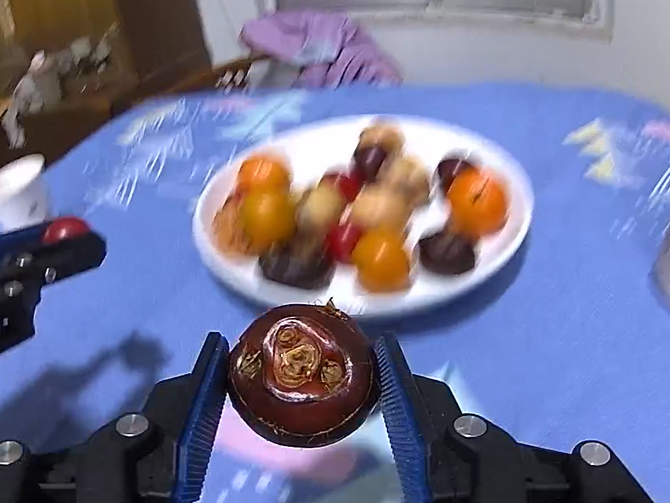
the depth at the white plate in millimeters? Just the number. 420
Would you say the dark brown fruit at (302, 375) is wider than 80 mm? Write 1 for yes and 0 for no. 0
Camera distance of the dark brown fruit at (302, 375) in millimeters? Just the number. 107
